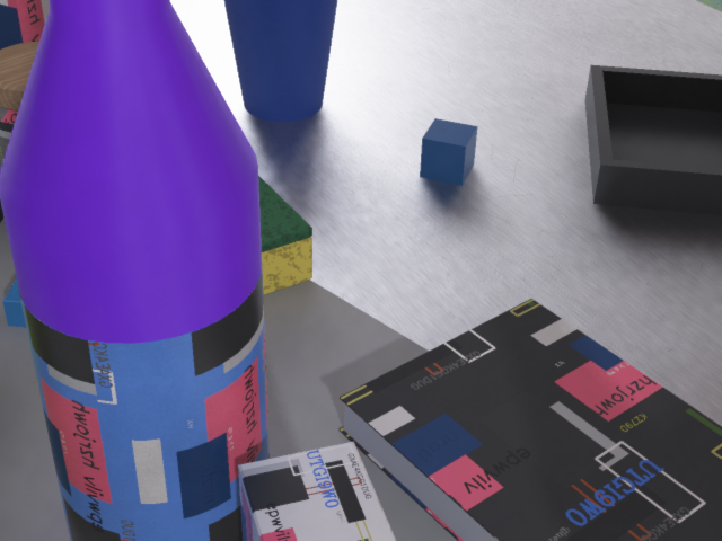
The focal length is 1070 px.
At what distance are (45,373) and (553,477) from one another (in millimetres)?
218

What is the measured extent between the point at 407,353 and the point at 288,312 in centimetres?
7.0

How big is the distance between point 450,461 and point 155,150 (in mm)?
221

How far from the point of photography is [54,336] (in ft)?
1.032

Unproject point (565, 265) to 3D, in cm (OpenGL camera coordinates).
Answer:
(11.7, 0.3, -60.9)

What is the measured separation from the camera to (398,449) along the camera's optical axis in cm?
45.6

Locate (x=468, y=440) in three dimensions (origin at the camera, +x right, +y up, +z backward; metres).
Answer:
(0.047, -0.073, -0.461)

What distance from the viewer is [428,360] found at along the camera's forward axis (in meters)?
0.504

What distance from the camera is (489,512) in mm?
429

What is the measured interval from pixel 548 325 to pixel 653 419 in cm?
7.6

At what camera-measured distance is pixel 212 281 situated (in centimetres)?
30.9

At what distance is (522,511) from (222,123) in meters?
0.215

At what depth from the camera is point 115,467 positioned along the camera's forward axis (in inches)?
13.35

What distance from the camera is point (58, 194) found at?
287 mm

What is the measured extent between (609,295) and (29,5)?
0.362 meters

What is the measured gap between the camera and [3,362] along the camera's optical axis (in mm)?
527

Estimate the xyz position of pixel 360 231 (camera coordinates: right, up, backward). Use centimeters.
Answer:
(0.0, 2.3, -63.2)

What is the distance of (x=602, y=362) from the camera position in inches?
19.90
